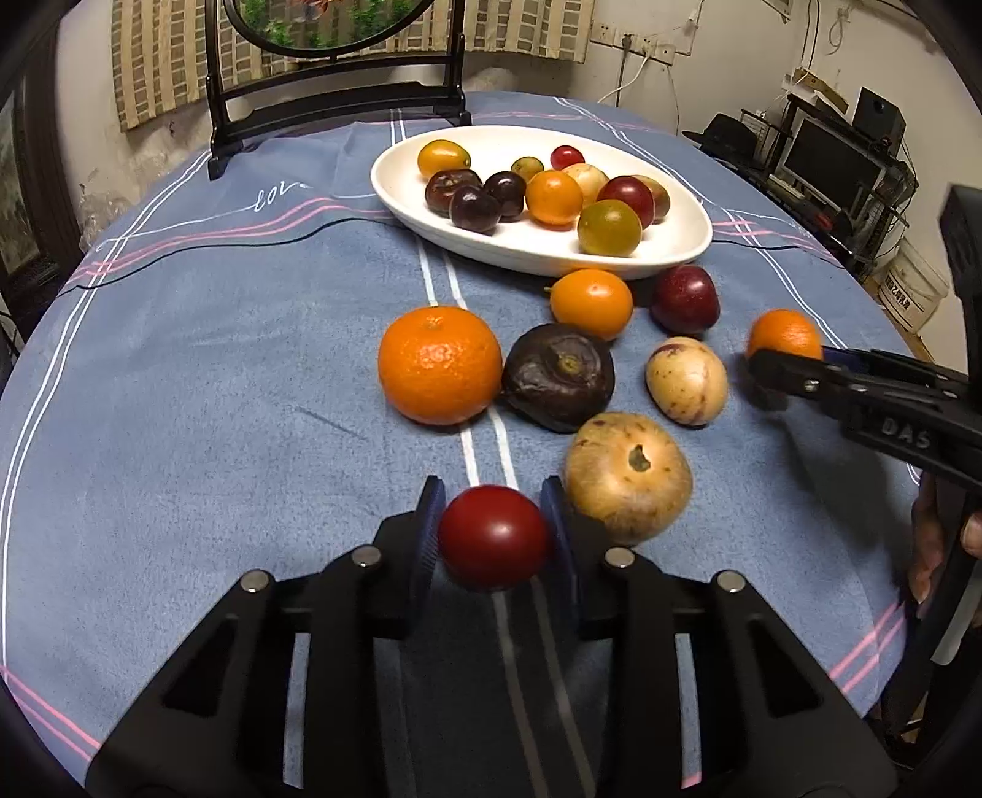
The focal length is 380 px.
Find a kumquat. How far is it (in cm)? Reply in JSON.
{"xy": [590, 303], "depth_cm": 16.3}
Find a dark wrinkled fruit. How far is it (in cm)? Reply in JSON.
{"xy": [558, 376], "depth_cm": 13.9}
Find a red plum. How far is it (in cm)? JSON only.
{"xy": [685, 299], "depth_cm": 17.3}
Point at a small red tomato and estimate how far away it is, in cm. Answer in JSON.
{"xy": [492, 538], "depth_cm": 9.6}
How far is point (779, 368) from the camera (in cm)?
13.7
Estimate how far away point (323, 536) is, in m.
0.114
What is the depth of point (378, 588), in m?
0.070
